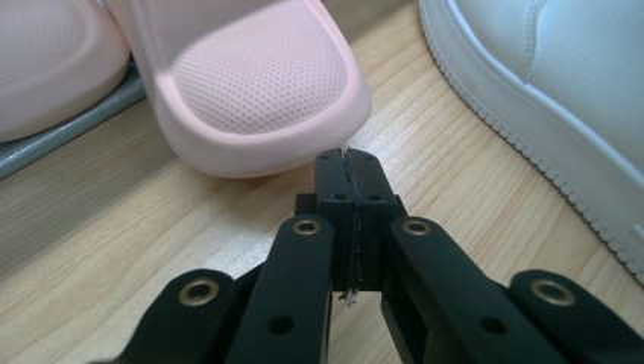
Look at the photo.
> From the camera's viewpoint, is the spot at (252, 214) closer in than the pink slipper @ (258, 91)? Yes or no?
no
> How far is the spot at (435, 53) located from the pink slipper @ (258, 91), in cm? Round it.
roughly 13 centimeters
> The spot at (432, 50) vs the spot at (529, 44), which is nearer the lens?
the spot at (529, 44)
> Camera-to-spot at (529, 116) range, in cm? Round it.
roughly 16 centimeters
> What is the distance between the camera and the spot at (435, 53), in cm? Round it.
roughly 20 centimeters
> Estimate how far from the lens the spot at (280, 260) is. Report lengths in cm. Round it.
roughly 6 centimeters
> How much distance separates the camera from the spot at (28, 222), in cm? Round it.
roughly 14 centimeters
